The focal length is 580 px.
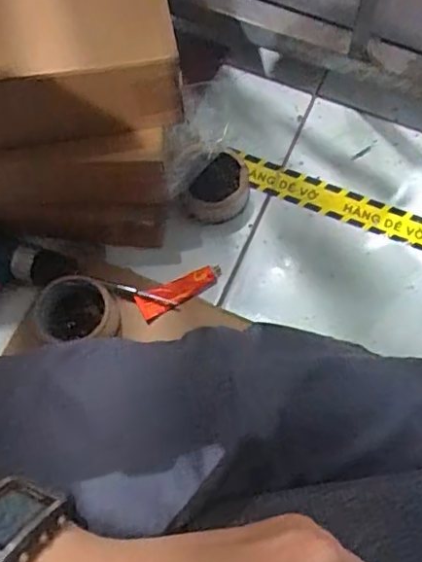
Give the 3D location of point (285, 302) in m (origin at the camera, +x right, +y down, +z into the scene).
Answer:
(0.093, 0.027, 0.724)

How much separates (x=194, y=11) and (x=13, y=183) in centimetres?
35.9

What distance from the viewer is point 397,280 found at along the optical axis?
716 millimetres

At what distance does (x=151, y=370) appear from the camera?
0.360 metres

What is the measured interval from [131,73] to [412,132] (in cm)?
45.4

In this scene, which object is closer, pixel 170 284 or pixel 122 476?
pixel 122 476

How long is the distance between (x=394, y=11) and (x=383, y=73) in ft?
0.270

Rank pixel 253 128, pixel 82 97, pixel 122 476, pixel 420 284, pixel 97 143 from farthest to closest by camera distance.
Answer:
pixel 253 128 → pixel 420 284 → pixel 97 143 → pixel 82 97 → pixel 122 476

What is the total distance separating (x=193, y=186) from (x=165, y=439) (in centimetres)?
42.1

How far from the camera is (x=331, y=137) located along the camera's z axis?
31.35 inches

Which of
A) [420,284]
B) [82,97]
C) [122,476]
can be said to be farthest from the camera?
[420,284]

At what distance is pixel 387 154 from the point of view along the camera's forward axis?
0.777 m

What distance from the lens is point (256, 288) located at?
0.734m

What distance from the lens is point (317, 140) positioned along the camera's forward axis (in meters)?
0.796

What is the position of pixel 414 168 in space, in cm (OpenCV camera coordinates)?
(27.6, -15.2, 76.5)

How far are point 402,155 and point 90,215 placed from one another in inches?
16.64

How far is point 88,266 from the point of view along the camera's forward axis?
2.438 ft

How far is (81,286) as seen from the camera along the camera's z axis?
0.715 metres

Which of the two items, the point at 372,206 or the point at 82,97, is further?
the point at 372,206

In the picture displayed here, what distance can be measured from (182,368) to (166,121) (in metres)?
0.310

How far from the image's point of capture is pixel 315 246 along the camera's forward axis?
74.2 cm

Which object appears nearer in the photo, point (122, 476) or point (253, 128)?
point (122, 476)

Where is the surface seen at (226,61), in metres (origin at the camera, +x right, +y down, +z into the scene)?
(0.023, -0.335, 0.872)
